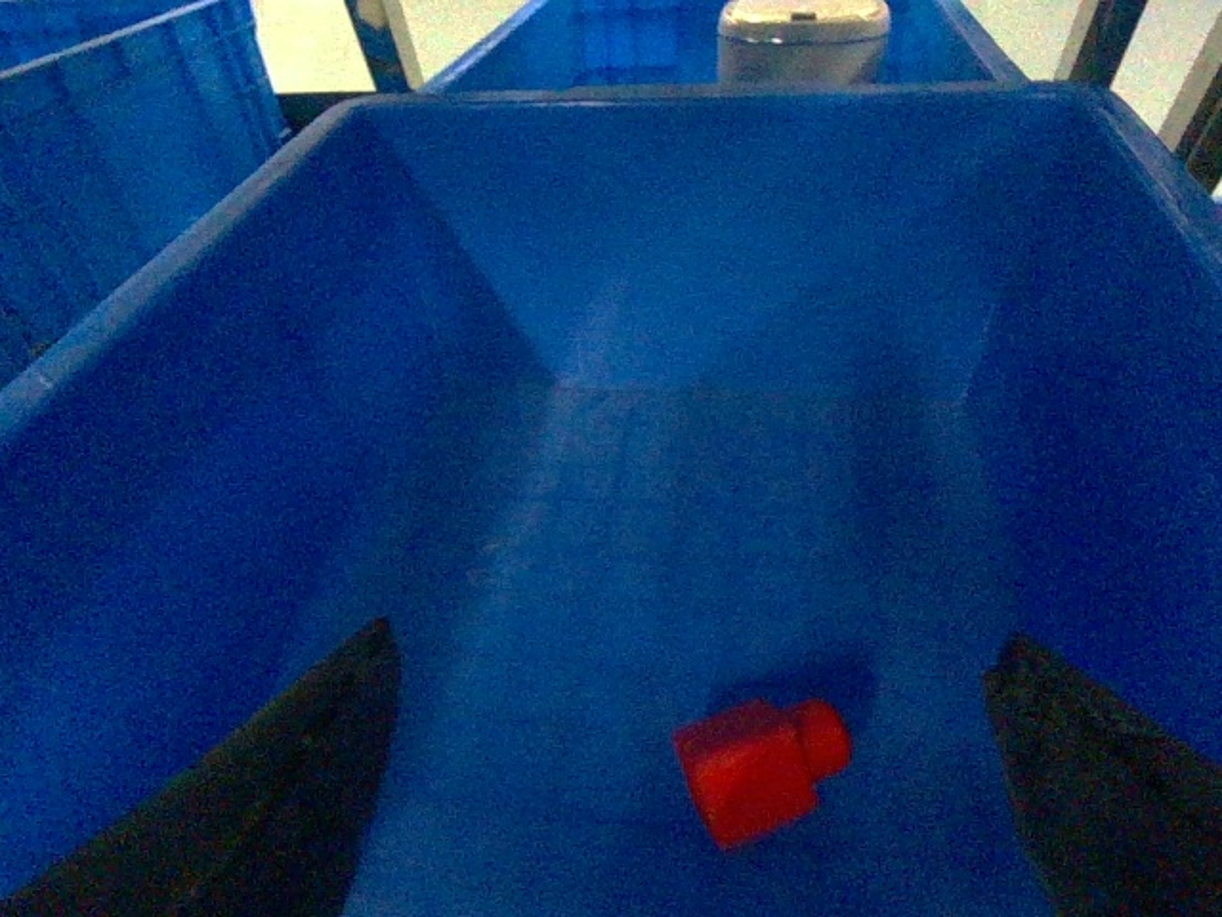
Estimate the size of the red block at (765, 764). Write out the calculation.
Real size ≈ 6.1 cm
Edge pixels: (692, 795), (849, 730)
Size in the image = √((849 − 692)² + (795 − 730)²) = 170 px
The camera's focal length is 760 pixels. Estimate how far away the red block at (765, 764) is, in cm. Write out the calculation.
Distance = focal length × real size ÷ size in the image = 760 × 6.1 ÷ 170 = 27.3 cm
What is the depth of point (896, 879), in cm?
26.5
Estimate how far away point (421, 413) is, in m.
0.427
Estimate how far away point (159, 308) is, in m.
0.249
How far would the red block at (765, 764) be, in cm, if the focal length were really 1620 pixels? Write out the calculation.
Distance = focal length × real size ÷ size in the image = 1620 × 6.1 ÷ 170 = 58.1 cm
